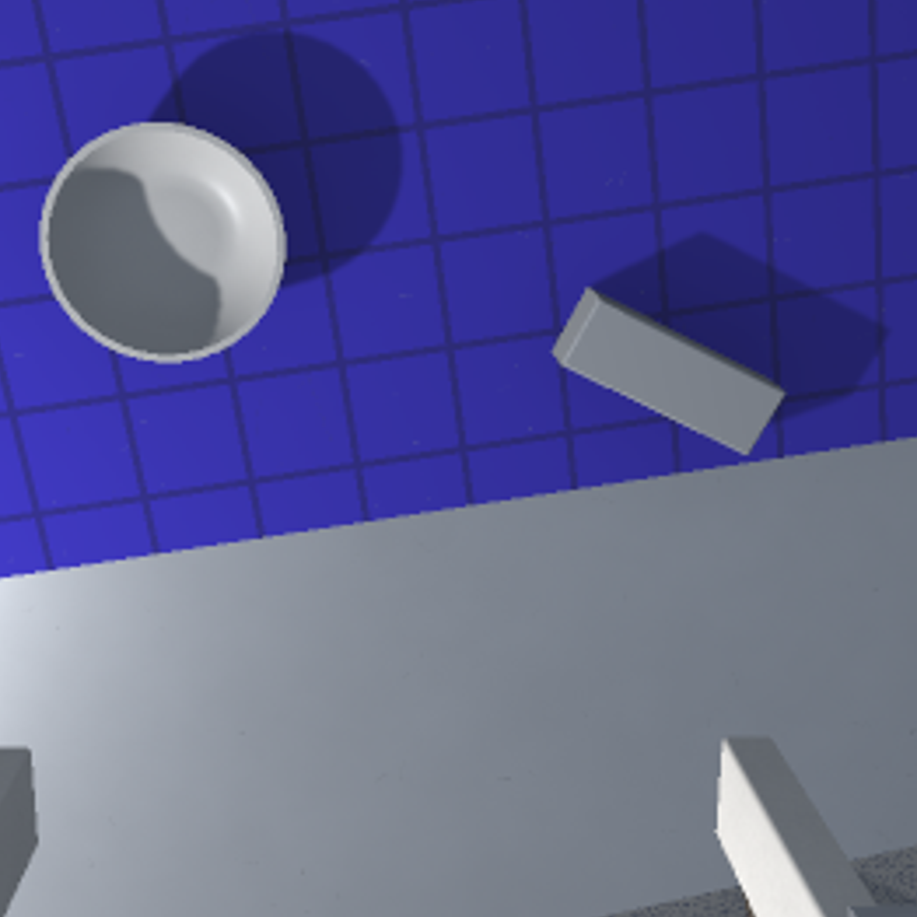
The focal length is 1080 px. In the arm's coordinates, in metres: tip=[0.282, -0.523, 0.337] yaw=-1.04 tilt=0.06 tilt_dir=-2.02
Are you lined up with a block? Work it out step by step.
Block: at (666, 372)
Going straight down, the gripper lands at: (353, 317)
Error right in the picture ~ 0.126 m
Error up in the picture ~ -0.020 m
Picture right, in the arm's axes = (cos(yaw), sin(yaw)) = (cos(-1.04), sin(-1.04)) = (0.506, -0.862)
Picture up, in the arm's axes = (-sin(yaw), cos(yaw)) = (0.862, 0.506)
Move = error right * picture right + error up * picture up = 0.126 * (0.506, -0.862) + (-0.020) * (0.862, 0.506) = (0.047, -0.119) m
Target = tip + move = (0.282, -0.523) + (0.047, -0.119) = (0.329, -0.642) m
Length of the move = sqrt(0.047**2 + (-0.119)**2) = 0.128 m
Lined up (within 0.02 m)? 0.128 >= 0.02, so no
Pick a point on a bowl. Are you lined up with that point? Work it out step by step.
Bowl: at (162, 243)
Going straight down, the gripper lands at: (353, 317)
Error right in the picture ~ -0.076 m
Error up in the picture ~ 0.033 m
Picture right, in the arm's axes = (cos(yaw), sin(yaw)) = (cos(-1.04), sin(-1.04)) = (0.506, -0.862)
Picture up, in the arm's axes = (-sin(yaw), cos(yaw)) = (0.862, 0.506)
Move = error right * picture right + error up * picture up = -0.076 * (0.506, -0.862) + 0.033 * (0.862, 0.506) = (-0.010, 0.082) m
Target = tip + move = (0.282, -0.523) + (-0.010, 0.082) = (0.272, -0.441) m
Length of the move = sqrt((-0.010)**2 + 0.082**2) = 0.083 m
Lined up (within 0.02 m)? 0.083 >= 0.02, so no
